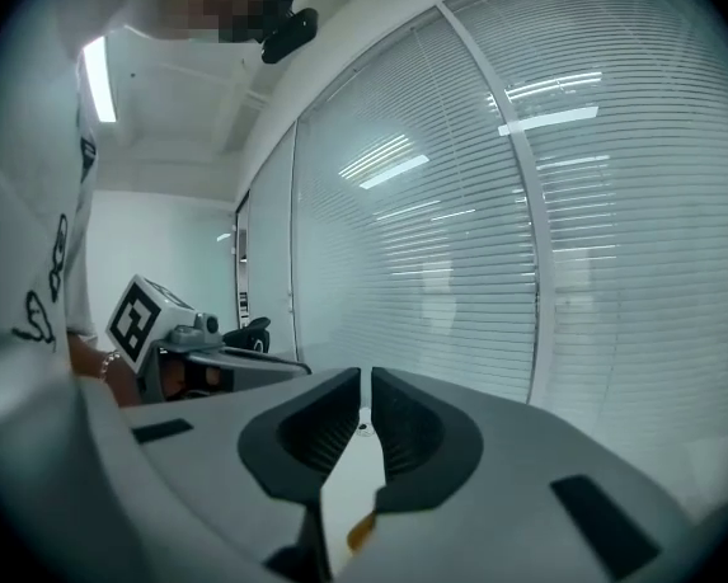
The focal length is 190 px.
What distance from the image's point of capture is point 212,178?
7.313ft

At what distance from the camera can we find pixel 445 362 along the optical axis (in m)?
0.470

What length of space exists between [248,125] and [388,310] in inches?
126.83

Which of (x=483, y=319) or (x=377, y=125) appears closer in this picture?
(x=483, y=319)

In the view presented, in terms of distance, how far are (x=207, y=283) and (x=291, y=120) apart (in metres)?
2.449

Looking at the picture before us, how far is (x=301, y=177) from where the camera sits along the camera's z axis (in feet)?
3.105

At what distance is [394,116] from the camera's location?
0.510m

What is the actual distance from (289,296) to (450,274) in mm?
904

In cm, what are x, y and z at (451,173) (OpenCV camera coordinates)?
(22.5, -30.4, 41.4)

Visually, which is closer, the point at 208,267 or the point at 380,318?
the point at 380,318

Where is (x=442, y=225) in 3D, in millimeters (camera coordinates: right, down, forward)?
(201, -168, 450)

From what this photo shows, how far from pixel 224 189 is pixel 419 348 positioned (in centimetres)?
339.3

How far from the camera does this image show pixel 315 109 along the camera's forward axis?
0.857 meters

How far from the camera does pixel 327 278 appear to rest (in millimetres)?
807

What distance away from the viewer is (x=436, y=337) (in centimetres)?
48.5

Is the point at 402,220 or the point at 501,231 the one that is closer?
the point at 501,231

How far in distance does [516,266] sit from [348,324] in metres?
0.574

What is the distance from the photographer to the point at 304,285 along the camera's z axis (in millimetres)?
949

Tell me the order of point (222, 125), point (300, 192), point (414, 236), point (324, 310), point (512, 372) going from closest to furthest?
1. point (512, 372)
2. point (414, 236)
3. point (324, 310)
4. point (300, 192)
5. point (222, 125)

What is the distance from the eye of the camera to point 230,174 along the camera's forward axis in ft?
7.741

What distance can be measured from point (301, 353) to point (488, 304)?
0.942 metres

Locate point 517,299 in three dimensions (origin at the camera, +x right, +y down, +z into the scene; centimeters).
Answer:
(32.7, 2.1, 34.1)

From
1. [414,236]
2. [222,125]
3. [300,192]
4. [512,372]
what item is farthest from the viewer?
[222,125]
